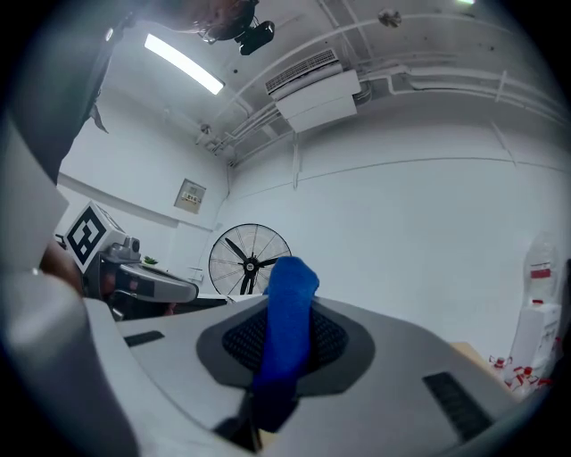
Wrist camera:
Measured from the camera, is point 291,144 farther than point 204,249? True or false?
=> False
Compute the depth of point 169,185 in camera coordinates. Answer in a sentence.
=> As far as I can tell, point 169,185 is 1.81 metres from the camera.
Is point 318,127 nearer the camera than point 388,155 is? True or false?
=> False
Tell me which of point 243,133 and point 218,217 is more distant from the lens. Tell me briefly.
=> For point 243,133 versus point 218,217, the deeper object is point 218,217.
